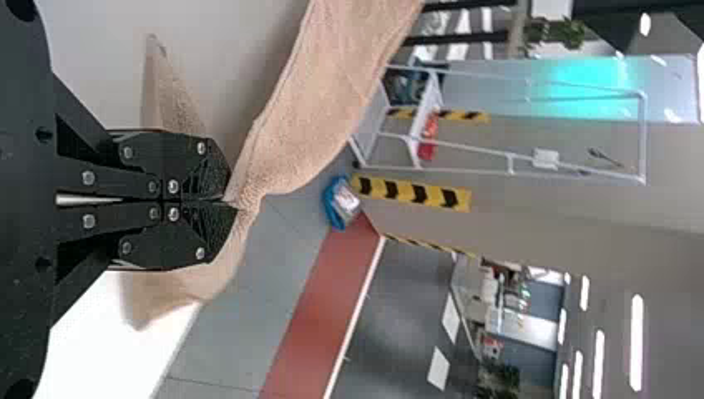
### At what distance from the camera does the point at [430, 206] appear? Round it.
2.3 m

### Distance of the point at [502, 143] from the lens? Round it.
2.2 m

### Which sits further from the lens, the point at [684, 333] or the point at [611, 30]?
the point at [684, 333]

